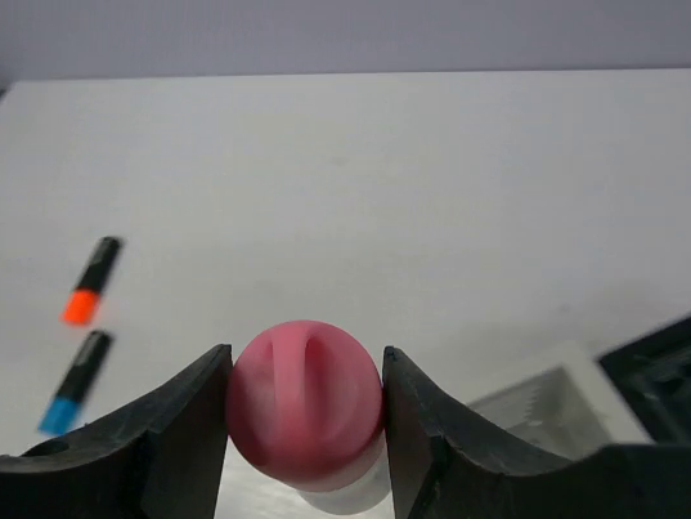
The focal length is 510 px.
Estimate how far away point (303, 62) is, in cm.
62.9
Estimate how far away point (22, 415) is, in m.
0.48
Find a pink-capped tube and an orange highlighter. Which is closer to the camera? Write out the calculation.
Pink-capped tube: pixel (304, 399), depth ≈ 11.5 cm
Orange highlighter: pixel (94, 280), depth ≈ 52.5 cm
Comparison: 11.5 < 52.5
Closer to the camera: pink-capped tube
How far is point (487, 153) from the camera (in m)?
0.51
